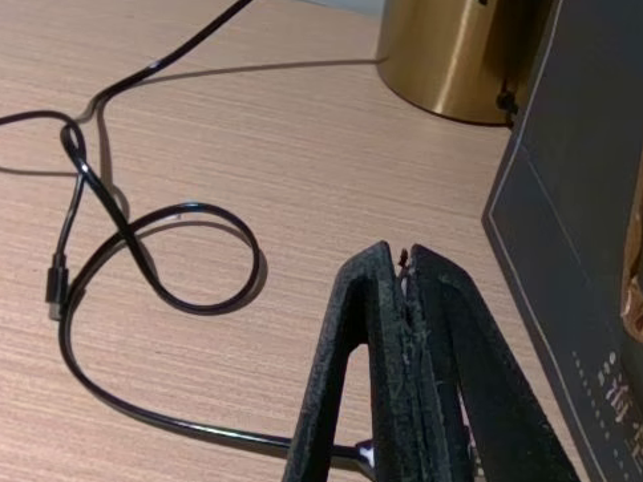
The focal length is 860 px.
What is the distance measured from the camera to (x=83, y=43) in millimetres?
542

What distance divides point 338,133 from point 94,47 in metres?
0.164

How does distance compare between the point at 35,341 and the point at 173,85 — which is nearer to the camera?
the point at 35,341

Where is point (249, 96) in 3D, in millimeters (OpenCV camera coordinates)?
(-43, -86, 523)

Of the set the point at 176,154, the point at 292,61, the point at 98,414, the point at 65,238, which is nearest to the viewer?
the point at 98,414

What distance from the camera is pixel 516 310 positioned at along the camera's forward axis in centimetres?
41.7

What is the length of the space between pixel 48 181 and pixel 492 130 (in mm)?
263

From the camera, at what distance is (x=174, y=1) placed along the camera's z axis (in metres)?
0.600

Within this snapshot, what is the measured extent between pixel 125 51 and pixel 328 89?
0.422 ft

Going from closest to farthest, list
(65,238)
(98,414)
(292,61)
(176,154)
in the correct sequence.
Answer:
(98,414) → (65,238) → (176,154) → (292,61)

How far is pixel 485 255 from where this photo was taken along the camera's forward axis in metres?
0.442

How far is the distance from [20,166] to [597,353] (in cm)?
29.7

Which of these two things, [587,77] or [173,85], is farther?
[173,85]

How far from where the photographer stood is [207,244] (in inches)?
16.56

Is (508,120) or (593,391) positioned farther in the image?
(508,120)

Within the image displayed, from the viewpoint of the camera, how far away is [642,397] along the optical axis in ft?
1.041

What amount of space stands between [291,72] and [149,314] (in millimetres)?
227

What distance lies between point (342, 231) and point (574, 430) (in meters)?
0.151

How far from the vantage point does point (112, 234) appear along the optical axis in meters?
0.413

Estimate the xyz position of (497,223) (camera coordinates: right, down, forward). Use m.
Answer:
(0.090, -0.008, 0.440)

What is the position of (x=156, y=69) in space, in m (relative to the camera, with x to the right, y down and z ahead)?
(-0.099, -0.102, 0.526)

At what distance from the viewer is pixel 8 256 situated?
39.6cm

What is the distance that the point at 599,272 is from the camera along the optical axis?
0.344 meters
